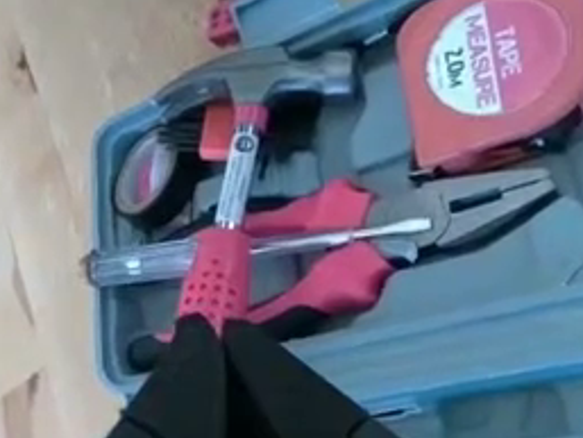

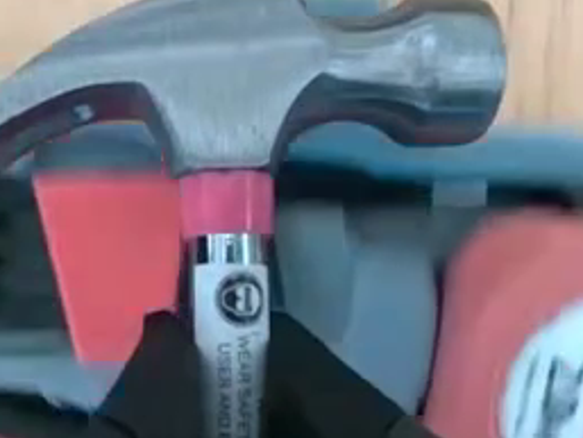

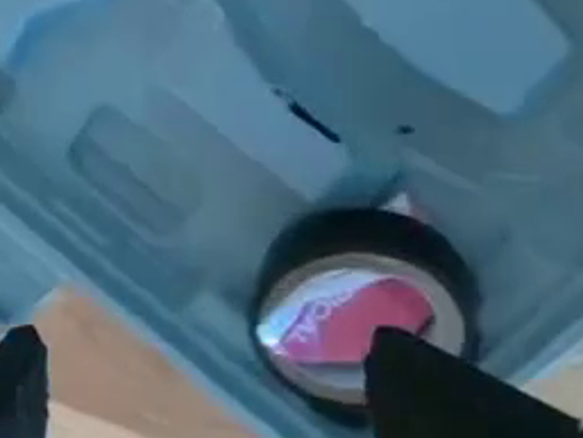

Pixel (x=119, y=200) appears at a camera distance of 0.158 m.
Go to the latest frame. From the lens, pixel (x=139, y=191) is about 0.157 m away.
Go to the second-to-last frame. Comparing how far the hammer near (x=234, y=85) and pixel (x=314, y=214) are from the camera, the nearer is the hammer near (x=234, y=85).
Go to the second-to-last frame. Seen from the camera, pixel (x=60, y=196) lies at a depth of 0.130 m.
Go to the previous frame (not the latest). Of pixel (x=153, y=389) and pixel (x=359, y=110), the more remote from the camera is pixel (x=359, y=110).
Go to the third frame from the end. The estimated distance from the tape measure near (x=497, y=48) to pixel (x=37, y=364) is 0.233 m.
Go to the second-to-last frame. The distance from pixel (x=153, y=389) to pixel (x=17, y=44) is 0.112 m.
